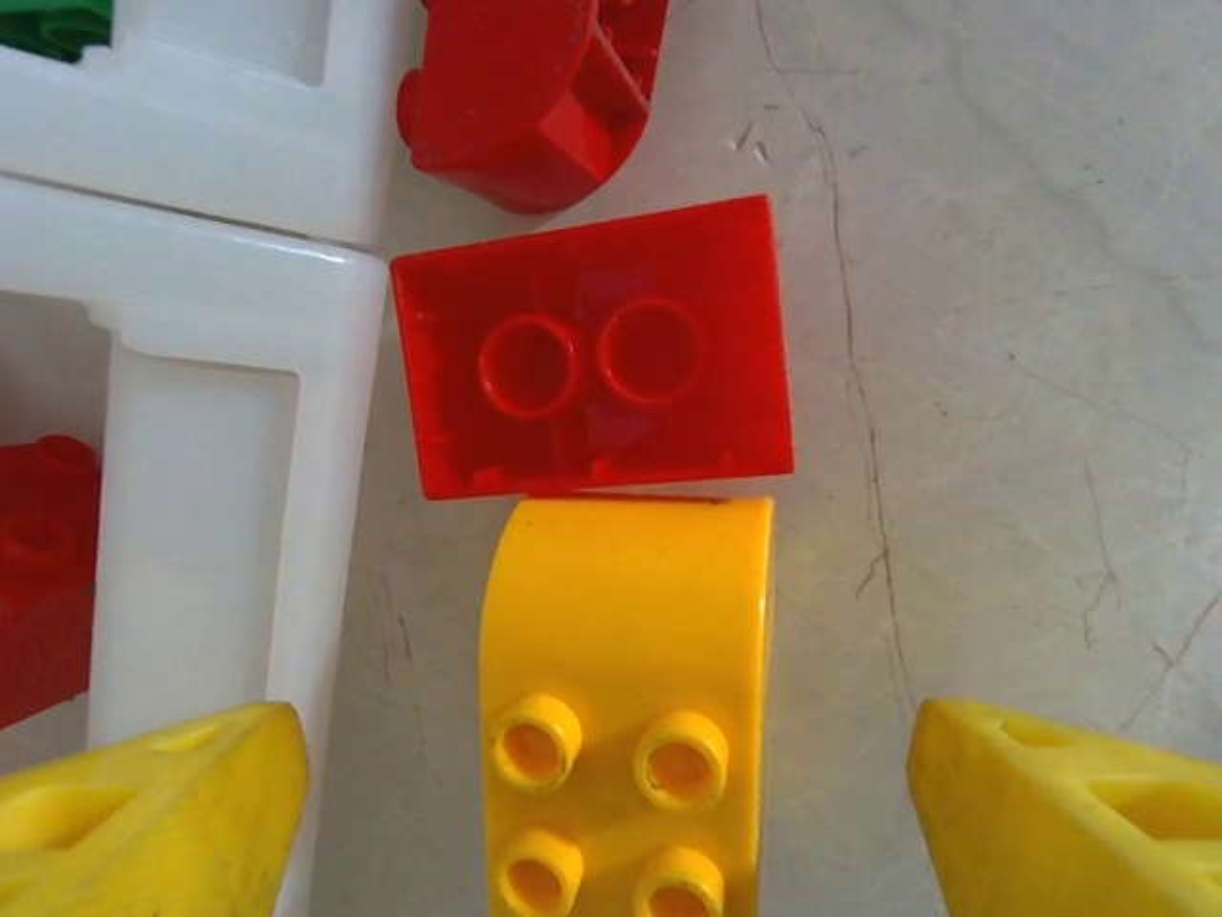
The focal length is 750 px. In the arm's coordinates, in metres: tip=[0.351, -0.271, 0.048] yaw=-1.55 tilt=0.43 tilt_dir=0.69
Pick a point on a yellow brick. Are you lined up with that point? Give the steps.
Yellow brick: at (631, 650)
Going straight down, the gripper lands at: (606, 744)
Error right in the picture ~ 0.005 m
Error up in the picture ~ 0.017 m
Picture right, in the arm's axes = (cos(yaw), sin(yaw)) = (cos(-1.55), sin(-1.55)) = (0.021, -1.000)
Picture up, in the arm's axes = (-sin(yaw), cos(yaw)) = (1.000, 0.021)
Move = error right * picture right + error up * picture up = 0.005 * (0.021, -1.000) + 0.017 * (1.000, 0.021) = (0.017, -0.005) m
Goal = tip + move = (0.351, -0.271) + (0.017, -0.005) = (0.368, -0.276) m
Length of the move = sqrt(0.017**2 + (-0.005)**2) = 0.018 m
Lined up (within 0.02 m)? 0.018 < 0.02, so yes
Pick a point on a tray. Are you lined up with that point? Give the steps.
Tray: at (210, 344)
Going straight down, the gripper lands at: (606, 744)
Error right in the picture ~ -0.042 m
Error up in the picture ~ 0.049 m
Picture right, in the arm's axes = (cos(yaw), sin(yaw)) = (cos(-1.55), sin(-1.55)) = (0.021, -1.000)
Picture up, in the arm's axes = (-sin(yaw), cos(yaw)) = (1.000, 0.021)
Move = error right * picture right + error up * picture up = -0.042 * (0.021, -1.000) + 0.049 * (1.000, 0.021) = (0.048, 0.043) m
Goal = tip + move = (0.351, -0.271) + (0.048, 0.043) = (0.399, -0.228) m
Length of the move = sqrt(0.048**2 + 0.043**2) = 0.064 m
Lined up (within 0.02 m)? 0.064 >= 0.02, so no
